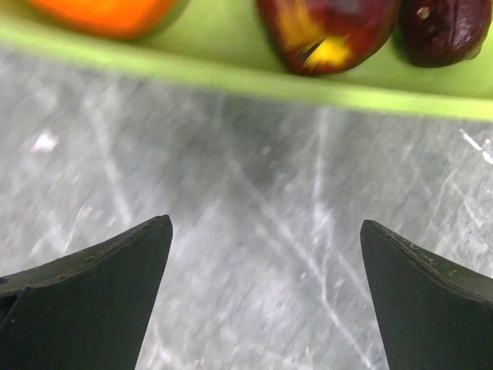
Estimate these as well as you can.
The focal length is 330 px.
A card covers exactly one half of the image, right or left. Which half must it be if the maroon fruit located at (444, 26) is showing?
Left.
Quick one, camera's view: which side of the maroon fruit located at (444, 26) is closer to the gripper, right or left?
Left.
